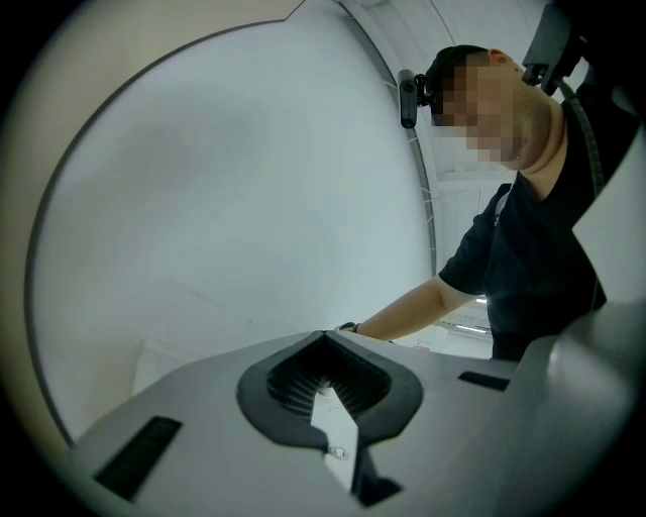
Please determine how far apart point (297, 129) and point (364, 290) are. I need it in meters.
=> 0.657
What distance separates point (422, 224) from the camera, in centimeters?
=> 164.6
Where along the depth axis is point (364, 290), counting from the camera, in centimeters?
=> 67.4
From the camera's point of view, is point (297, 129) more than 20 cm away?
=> yes
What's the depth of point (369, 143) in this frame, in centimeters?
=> 63.4
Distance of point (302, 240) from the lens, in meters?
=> 0.402
